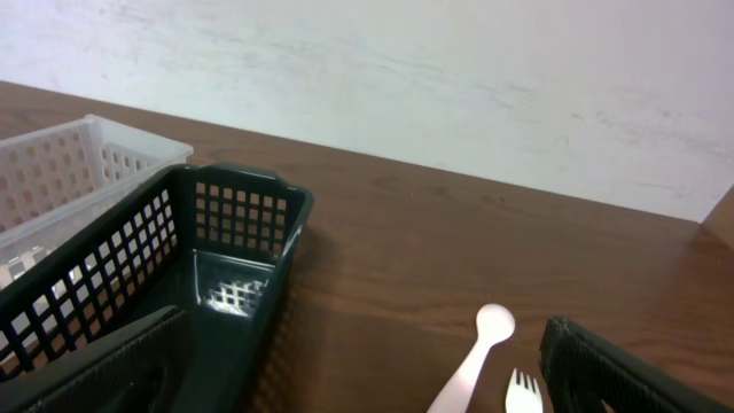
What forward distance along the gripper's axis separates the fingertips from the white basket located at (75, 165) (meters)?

Roughly 0.258m ahead of the tips.

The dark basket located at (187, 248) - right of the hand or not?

No.

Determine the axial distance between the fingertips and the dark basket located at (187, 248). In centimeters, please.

Looks like 22.7cm.

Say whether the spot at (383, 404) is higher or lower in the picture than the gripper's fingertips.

In the picture, the spot at (383, 404) appears lower than the gripper's fingertips.

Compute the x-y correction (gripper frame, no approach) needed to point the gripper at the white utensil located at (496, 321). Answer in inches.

It's 4.7in right and 6.6in down.

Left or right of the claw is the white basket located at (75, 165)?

For the white basket located at (75, 165), it's left.

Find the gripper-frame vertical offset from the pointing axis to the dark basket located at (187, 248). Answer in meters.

Move 0.110m down.

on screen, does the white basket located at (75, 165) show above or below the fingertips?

The white basket located at (75, 165) appears above the fingertips in the photo.

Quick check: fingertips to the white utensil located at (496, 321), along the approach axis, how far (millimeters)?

195mm in the pointing direction.

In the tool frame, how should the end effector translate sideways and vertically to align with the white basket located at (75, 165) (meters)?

It's 0.274m left and 0.040m down.

